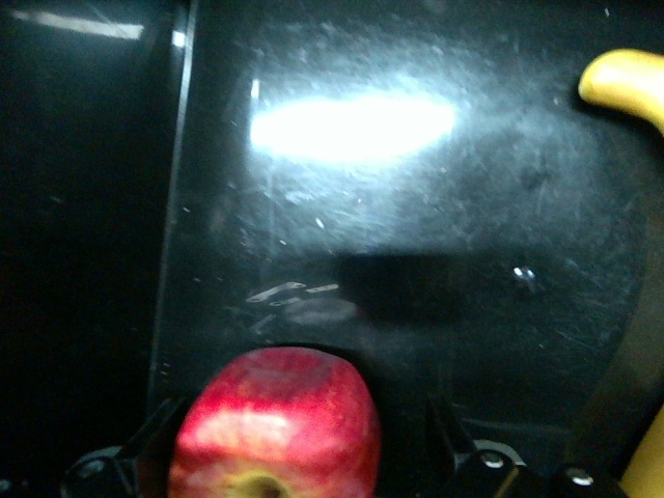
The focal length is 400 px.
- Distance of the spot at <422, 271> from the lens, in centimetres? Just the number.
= 16.2
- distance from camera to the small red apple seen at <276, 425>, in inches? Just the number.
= 4.5
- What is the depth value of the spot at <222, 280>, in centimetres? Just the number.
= 17.3
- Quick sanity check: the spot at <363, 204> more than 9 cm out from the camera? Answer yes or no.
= yes
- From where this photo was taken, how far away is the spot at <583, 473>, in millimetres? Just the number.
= 95
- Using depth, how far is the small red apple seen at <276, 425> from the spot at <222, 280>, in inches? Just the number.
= 3.0
